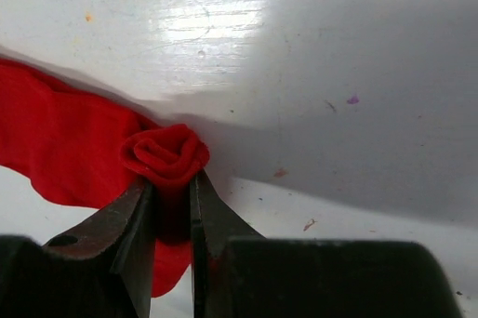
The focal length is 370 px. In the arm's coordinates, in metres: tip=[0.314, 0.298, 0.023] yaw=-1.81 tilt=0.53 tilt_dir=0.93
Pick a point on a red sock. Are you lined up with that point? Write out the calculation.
Red sock: at (80, 144)
Where the gripper would land: (187, 156)
Gap right in the image ~ -0.055 m
Gap up in the image ~ -0.008 m (as if seen from straight overhead; perspective puts the point's pixel above the landing spot)
Image right, in the arm's axes = (cos(yaw), sin(yaw)) = (cos(-1.81), sin(-1.81)) = (-0.237, -0.972)
Image up, in the arm's axes = (-sin(yaw), cos(yaw)) = (0.972, -0.237)
Move = gap right * image right + gap up * image up = -0.055 * (-0.237, -0.972) + (-0.008) * (0.972, -0.237) = (0.005, 0.055) m
Goal = tip + move = (0.314, 0.298) + (0.005, 0.055) = (0.319, 0.353) m
Length of the move = sqrt(0.005**2 + 0.055**2) = 0.055 m
Lined up (within 0.02 m)? 0.055 >= 0.02, so no
